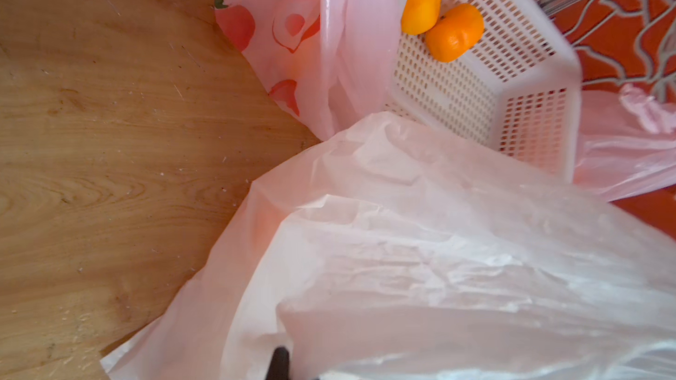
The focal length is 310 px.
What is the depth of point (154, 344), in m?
0.281
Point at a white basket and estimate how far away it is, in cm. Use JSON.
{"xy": [505, 96], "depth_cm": 55.0}
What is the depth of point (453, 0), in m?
0.456
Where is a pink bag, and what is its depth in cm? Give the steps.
Location: (647, 145)
Edge pixels: (645, 192), (655, 99)
Size in the image = sqrt((655 - 645)**2 + (192 - 99)**2) = 94 px
Physical size ~ 12.0 cm
Distance = focal length * physical size / size in the image = 310 * 12.0 / 94 = 39.6 cm
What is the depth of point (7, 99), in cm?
26.2
